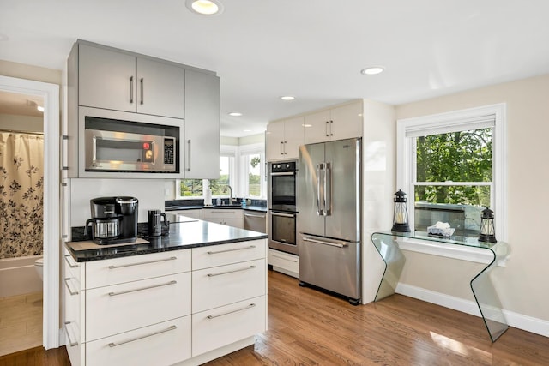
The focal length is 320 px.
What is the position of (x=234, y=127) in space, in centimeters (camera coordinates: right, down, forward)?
(-66, -92, 536)

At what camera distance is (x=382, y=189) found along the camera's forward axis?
377 cm

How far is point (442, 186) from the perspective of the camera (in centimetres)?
365

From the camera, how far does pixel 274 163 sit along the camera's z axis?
4.72 meters

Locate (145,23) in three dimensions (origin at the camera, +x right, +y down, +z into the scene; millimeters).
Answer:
(-765, -945, 1918)

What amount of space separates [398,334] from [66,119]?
10.7 feet

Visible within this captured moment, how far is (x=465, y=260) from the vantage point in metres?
3.36

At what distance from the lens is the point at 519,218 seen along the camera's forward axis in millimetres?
2984

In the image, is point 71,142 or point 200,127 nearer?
point 71,142

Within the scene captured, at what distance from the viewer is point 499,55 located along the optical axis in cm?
239

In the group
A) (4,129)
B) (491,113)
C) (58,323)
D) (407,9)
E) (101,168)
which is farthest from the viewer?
(4,129)

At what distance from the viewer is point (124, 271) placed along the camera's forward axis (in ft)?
6.49

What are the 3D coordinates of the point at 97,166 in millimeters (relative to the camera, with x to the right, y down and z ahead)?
(-1213, -112, 2217)

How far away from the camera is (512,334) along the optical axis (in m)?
2.84

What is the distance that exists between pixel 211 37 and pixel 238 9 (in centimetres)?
41

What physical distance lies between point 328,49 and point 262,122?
8.77 feet

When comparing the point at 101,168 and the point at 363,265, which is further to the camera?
the point at 363,265

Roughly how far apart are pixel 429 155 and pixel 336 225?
4.46ft

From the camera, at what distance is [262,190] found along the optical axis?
601 cm

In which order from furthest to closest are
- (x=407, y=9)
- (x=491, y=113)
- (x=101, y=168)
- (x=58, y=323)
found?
1. (x=491, y=113)
2. (x=58, y=323)
3. (x=101, y=168)
4. (x=407, y=9)

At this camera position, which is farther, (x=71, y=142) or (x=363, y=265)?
(x=363, y=265)

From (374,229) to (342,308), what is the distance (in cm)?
93

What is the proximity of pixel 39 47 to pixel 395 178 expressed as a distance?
11.9 feet
